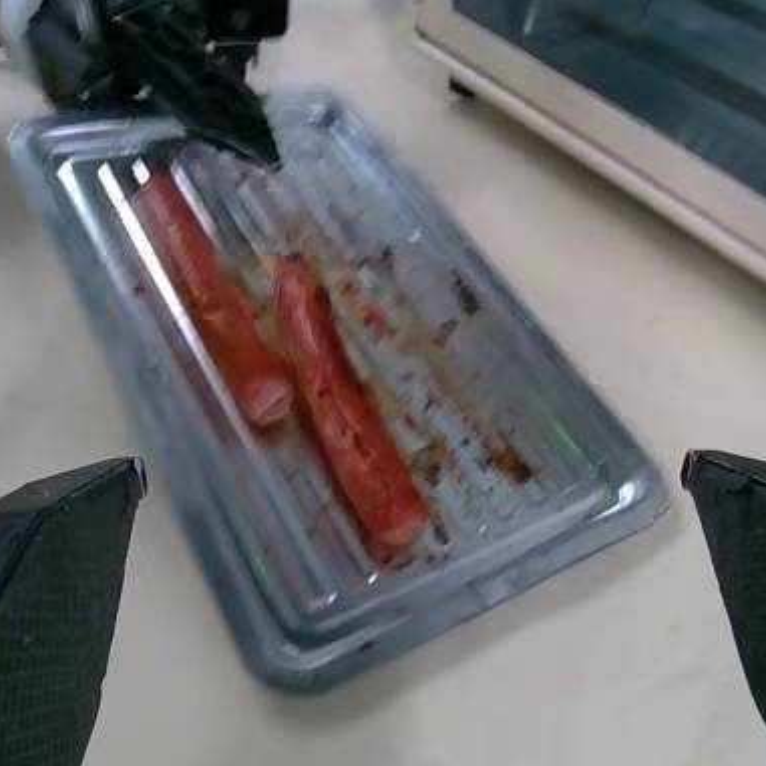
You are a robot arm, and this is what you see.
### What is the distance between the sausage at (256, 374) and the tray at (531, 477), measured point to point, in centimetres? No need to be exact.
10 cm.

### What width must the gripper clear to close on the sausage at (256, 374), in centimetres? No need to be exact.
2 cm.

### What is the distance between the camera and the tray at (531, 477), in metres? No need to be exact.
0.27 m.

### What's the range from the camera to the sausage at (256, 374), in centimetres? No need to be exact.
27 cm.

